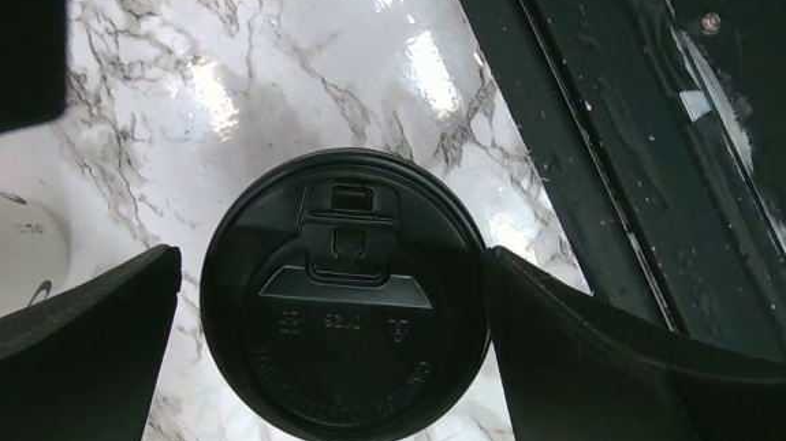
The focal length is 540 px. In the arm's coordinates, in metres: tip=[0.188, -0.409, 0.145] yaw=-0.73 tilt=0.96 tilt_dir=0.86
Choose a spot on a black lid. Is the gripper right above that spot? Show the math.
Black lid: pixel (341, 288)
Spot straight below the gripper: (330, 260)
Offset right in the picture ≈ 0.003 m
Offset up in the picture ≈ -0.008 m
Picture right, in the arm's axes = (cos(yaw), sin(yaw)) = (cos(-0.73), sin(-0.73)) = (0.745, -0.667)
Picture up, in the arm's axes = (-sin(yaw), cos(yaw)) = (0.667, 0.745)
Move = offset right * picture right + offset up * picture up = 0.003 * (0.745, -0.667) + (-0.008) * (0.667, 0.745) = (-0.003, -0.008) m
New position = tip + move = (0.188, -0.409) + (-0.003, -0.008) = (0.185, -0.417) m
Distance to move = sqrt((-0.003)^2 + (-0.008)^2) = 0.009 m
Lined up (within 0.02 m)? 0.009 < 0.02, so yes
